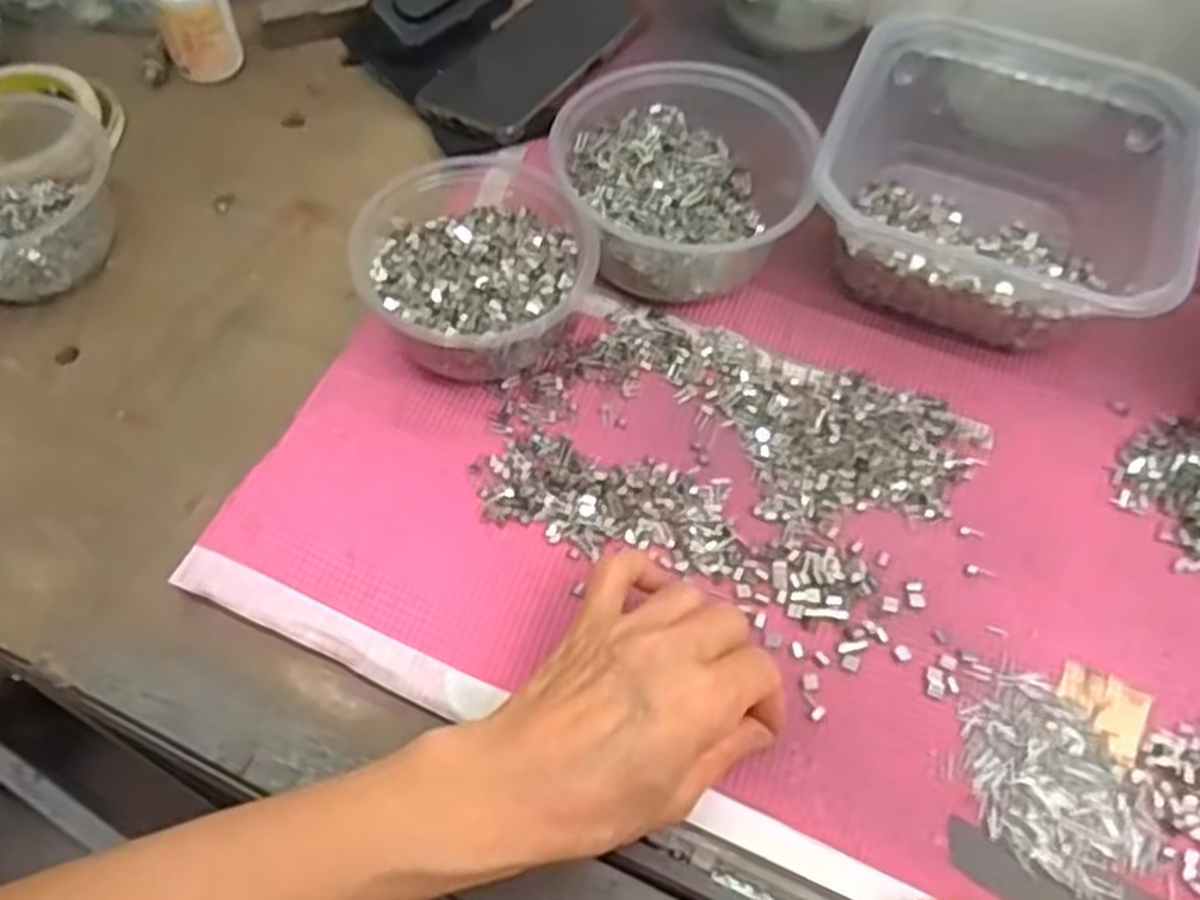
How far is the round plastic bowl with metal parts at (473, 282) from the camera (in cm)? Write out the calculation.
Edge pixels: (347, 265), (599, 265)
Actual size ≈ 12.7 cm
Size in pixels = 599 − 347 = 252 px
Focal length ≈ 950 px
Distance from the camera = focal length × actual size / size in pixels = 950 × 12.7 / 252 = 47.9 cm
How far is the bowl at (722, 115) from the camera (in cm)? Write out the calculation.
Edge pixels: (549, 159), (815, 159)
Actual size ≈ 14.1 cm
Size in pixels = 815 − 549 = 266 px
Distance from the camera = focal length × actual size / size in pixels = 950 × 14.1 / 266 = 50.4 cm
